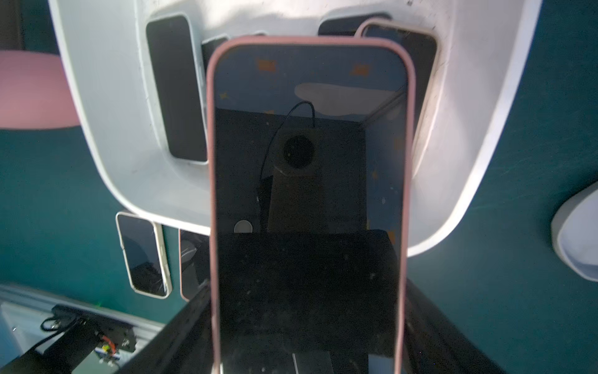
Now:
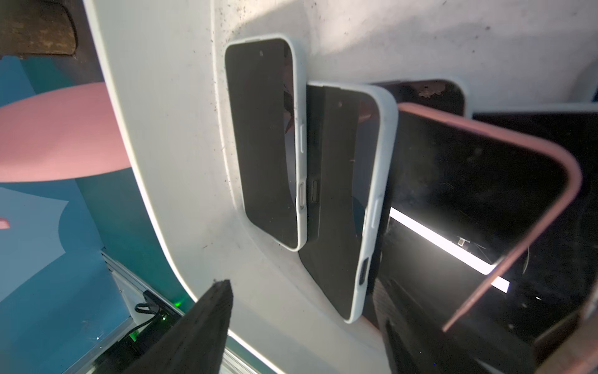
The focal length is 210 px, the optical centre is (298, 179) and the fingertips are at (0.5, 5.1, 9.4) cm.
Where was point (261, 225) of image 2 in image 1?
[180, 156]
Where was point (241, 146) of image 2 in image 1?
[162, 97]
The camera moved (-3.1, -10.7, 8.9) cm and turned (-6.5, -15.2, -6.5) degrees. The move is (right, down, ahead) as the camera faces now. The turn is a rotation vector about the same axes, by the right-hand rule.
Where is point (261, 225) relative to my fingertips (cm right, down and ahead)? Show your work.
Match in image 1: (180, 156)
Lens distortion: small
With the camera's turn undone = (180, 156) rotated by (6.5, 15.2, 6.5) degrees = (248, 126)
Shift in y = 126 - 225 = -99 px
Pixels from centre = 126 - 179 = -53 px
Depth = (focal length · move down - pixels from centre · move ahead) / shift = (210 · (-10.7) - (-53) · 8.9) / (-99) = (-2247 - (-471.7)) / (-99) = -1775.3 / (-99) = 17.9 cm
Right of the camera ≈ -3.2 cm
Down from the camera ≈ 3.7 cm
From the fingertips = (right, down, depth) - fingertips = (-3.2, 3.7, 17.9) - (0.5, 5.1, 9.4) = (-3.7, -1.4, 8.5) cm
Would the fingertips close on that exact spot? no
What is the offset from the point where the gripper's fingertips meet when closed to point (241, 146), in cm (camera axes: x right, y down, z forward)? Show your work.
Match in image 1: (162, 97)
Lens distortion: small
With the camera's turn undone = (162, 97) rotated by (6.5, 15.2, 6.5) degrees = (236, 69)
Shift in y = 69 - 146 = -77 px
Pixels from centre = 69 - 179 = -110 px
Depth = (focal length · move down - pixels from centre · move ahead) / shift = (210 · (-10.7) - (-110) · 8.9) / (-77) = (-2247 - (-979)) / (-77) = -1268 / (-77) = 16.5 cm
Right of the camera ≈ -4.5 cm
Down from the camera ≈ -2.4 cm
From the fingertips = (right, down, depth) - fingertips = (-4.5, -2.4, 16.5) - (0.5, 5.1, 9.4) = (-5.0, -7.5, 7.1) cm
Would the fingertips close on that exact spot? no
